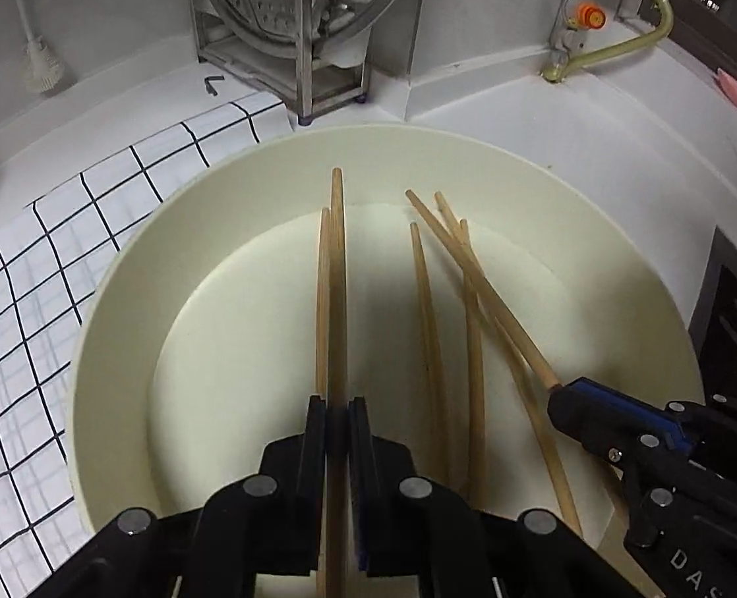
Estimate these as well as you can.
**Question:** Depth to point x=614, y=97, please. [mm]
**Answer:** about 434 mm

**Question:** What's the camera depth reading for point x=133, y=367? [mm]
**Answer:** about 161 mm

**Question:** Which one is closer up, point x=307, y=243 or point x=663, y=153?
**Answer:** point x=307, y=243

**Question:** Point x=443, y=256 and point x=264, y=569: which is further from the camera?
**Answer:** point x=443, y=256

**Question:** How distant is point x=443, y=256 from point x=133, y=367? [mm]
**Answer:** about 181 mm

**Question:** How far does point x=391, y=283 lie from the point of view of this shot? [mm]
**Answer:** about 226 mm

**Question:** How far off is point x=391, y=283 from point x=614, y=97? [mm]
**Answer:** about 478 mm

